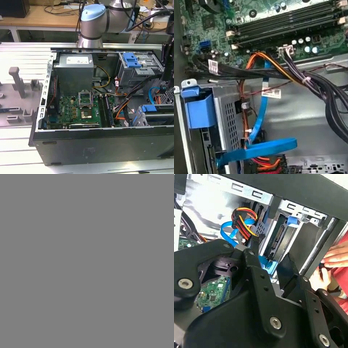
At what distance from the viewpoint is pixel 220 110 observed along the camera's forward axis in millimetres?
220

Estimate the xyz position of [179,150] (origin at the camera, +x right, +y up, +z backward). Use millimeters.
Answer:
(-111, -88, -294)

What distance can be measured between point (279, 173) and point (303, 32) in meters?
0.19

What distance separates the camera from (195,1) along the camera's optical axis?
357mm

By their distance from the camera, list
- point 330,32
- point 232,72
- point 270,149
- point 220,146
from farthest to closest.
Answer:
point 330,32 > point 232,72 > point 220,146 > point 270,149

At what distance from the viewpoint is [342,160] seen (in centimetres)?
33.6

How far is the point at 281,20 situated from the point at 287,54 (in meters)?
0.06

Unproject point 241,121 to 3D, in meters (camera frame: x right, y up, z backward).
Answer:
(-0.024, -0.044, -0.284)

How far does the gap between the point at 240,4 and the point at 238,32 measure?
45mm

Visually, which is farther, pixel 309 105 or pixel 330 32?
pixel 309 105

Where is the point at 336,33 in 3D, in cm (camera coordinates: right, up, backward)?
(9.7, 6.9, -31.7)

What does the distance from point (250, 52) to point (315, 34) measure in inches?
3.54

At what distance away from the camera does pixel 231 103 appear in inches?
10.06

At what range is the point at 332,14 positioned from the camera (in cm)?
31.1

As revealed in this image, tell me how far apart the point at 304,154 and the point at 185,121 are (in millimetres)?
202

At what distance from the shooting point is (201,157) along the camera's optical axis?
0.22m

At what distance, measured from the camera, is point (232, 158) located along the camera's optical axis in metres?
0.17

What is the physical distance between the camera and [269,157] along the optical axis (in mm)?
217

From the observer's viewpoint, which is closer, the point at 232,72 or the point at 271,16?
the point at 232,72

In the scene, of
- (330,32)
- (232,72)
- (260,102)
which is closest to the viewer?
(232,72)

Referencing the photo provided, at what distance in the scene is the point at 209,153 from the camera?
214 mm

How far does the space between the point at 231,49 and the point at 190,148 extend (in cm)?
17.8

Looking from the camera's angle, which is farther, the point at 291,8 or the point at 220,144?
the point at 291,8
